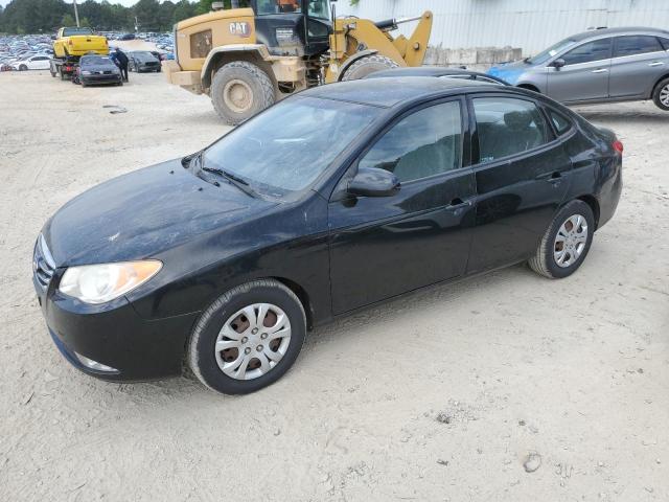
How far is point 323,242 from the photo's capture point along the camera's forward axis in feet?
10.2

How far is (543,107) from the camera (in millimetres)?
4164

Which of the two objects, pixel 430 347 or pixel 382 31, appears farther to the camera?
pixel 382 31

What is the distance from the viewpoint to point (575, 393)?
309cm

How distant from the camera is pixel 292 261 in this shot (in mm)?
3010

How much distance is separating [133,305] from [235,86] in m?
10.2

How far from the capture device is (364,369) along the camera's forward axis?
333cm

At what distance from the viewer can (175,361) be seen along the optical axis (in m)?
2.85

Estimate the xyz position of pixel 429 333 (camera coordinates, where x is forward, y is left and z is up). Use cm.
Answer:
(370, -63, -55)

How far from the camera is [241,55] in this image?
12008 mm

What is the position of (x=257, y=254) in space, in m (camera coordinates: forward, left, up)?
(2.88, 0.40, -0.02)

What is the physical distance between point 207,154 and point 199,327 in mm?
1658

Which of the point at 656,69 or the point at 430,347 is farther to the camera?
the point at 656,69

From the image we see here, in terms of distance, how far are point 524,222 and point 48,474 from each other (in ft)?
10.8

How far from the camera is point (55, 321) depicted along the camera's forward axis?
2.79 m

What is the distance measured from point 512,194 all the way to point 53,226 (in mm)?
2985

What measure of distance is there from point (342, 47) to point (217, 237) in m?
9.62

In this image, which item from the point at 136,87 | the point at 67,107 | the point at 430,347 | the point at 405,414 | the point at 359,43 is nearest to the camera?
the point at 405,414

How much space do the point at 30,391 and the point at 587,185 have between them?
407 cm

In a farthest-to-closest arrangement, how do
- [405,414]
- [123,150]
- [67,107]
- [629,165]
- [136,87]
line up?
[136,87] > [67,107] > [123,150] > [629,165] > [405,414]

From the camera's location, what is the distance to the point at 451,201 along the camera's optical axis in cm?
355

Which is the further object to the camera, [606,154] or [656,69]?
[656,69]

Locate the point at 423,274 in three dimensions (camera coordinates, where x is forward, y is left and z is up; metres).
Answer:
(3.61, -0.58, -0.15)
